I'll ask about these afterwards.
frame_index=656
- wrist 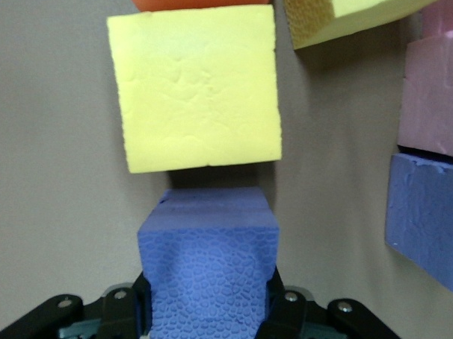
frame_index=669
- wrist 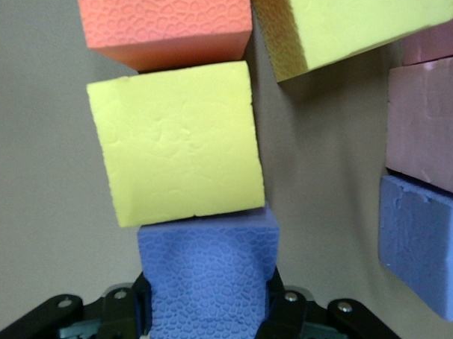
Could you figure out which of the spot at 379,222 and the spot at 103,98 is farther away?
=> The spot at 379,222.
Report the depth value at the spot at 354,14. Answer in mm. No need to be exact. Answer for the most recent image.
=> Close to 105 mm.
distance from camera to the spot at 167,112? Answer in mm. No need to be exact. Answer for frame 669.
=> Roughly 112 mm.
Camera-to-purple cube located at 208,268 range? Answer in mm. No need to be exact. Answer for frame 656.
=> 122 mm from the camera.
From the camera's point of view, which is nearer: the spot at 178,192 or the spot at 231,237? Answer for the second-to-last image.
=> The spot at 231,237, I think.
